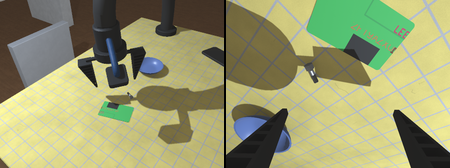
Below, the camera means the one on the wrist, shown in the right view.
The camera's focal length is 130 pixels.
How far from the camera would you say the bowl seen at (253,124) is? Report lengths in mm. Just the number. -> 229
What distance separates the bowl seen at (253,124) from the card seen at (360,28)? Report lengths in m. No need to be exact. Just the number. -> 0.23
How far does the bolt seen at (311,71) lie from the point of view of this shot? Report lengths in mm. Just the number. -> 151
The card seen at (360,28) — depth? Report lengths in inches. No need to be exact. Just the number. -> 5
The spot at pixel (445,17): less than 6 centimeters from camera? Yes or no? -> no
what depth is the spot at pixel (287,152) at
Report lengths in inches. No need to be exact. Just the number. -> 11
